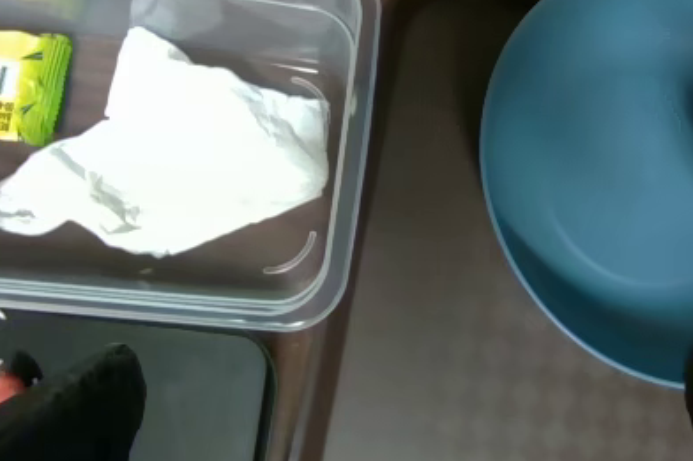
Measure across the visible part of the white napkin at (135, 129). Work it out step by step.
Real size ~ 10.2 cm
Edges: (121, 247), (148, 32)
Size in pixels = sqrt((148 - 121)**2 + (247 - 32)**2) = 217 px
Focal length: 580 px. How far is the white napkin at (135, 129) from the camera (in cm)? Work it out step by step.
Depth = focal length * real size / size in pixels = 580 * 10.2 / 217 = 27.3 cm
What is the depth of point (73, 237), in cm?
26.7
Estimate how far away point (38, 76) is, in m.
0.266
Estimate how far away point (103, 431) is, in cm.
8.3
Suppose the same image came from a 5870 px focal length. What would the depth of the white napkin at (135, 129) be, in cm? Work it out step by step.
Depth = focal length * real size / size in pixels = 5870 * 10.2 / 217 = 275.9 cm
